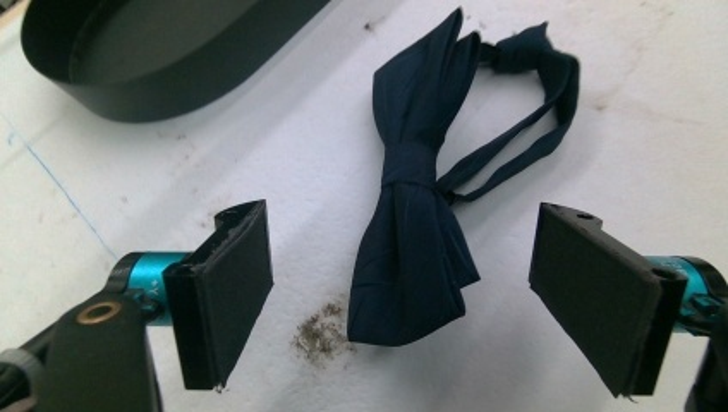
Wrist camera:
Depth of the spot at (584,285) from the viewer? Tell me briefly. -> It's about 3.2in away.
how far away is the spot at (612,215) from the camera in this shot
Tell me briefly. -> The depth is 5.5in.
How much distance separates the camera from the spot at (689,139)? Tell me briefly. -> Close to 5.7in.
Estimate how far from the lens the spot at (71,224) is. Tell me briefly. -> Around 7.2in.
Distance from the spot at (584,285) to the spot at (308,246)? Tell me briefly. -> approx 4.1in
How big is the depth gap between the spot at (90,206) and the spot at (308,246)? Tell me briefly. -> Depth difference is 1.2in.
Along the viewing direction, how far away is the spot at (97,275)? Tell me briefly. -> That's 6.6in.
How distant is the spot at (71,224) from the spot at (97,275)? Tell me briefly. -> 1.4in
